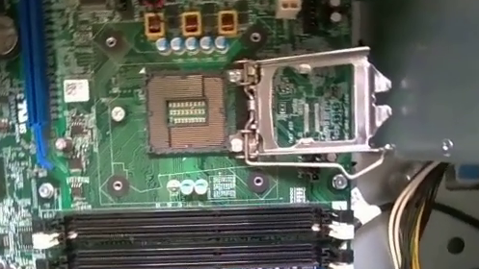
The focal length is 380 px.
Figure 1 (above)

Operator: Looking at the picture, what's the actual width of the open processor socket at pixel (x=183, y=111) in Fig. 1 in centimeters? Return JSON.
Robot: {"result_cm": 3.9}
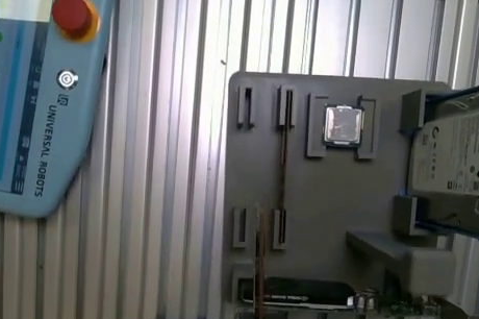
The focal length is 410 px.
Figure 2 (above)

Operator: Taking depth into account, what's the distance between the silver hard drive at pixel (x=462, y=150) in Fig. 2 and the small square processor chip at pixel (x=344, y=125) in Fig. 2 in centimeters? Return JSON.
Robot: {"result_cm": 10.1}
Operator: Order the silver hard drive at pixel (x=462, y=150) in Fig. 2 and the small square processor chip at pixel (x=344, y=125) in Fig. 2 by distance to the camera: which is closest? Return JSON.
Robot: {"result": "silver hard drive"}
